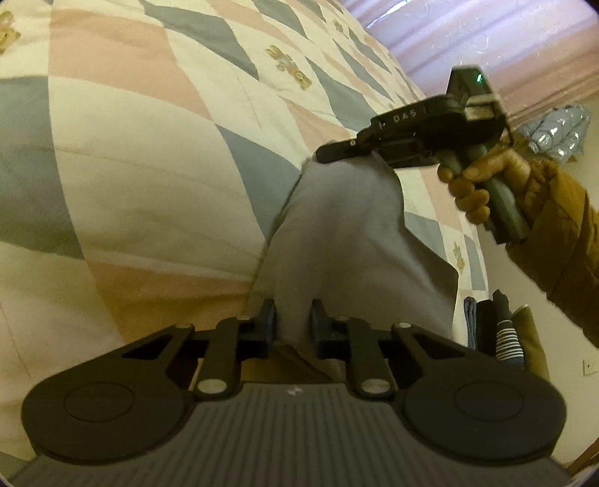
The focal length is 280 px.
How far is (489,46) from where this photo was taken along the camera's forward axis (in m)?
1.11

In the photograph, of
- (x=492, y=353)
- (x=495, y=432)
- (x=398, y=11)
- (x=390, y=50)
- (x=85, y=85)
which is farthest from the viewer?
(x=390, y=50)

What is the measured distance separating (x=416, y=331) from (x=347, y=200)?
13.0cm

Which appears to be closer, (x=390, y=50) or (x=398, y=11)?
(x=398, y=11)

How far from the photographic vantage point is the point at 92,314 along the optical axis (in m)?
0.11

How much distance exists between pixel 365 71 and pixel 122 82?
2.081 ft

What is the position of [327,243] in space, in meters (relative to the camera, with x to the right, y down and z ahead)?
(0.020, 0.002, 0.177)

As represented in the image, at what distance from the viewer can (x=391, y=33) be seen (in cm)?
130.9

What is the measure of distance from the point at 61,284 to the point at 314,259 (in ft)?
0.47

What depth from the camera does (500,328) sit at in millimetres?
432

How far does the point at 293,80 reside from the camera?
0.33m

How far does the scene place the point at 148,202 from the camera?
0.469ft

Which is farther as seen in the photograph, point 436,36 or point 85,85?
point 436,36

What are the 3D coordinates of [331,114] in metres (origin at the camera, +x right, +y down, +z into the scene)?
(0.051, -0.178, 0.369)

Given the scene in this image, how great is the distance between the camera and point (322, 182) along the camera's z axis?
0.21 m

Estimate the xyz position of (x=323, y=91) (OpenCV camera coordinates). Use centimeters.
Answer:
(4.1, -21.8, 37.5)

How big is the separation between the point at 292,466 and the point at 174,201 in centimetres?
15.0

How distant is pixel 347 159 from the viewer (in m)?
0.24

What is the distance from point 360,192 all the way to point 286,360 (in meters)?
0.13

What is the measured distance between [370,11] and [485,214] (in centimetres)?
170.6

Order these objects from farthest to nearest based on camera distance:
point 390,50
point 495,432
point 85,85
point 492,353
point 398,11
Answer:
1. point 390,50
2. point 398,11
3. point 492,353
4. point 85,85
5. point 495,432

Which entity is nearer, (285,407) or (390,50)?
(285,407)

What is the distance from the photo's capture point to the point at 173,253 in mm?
149
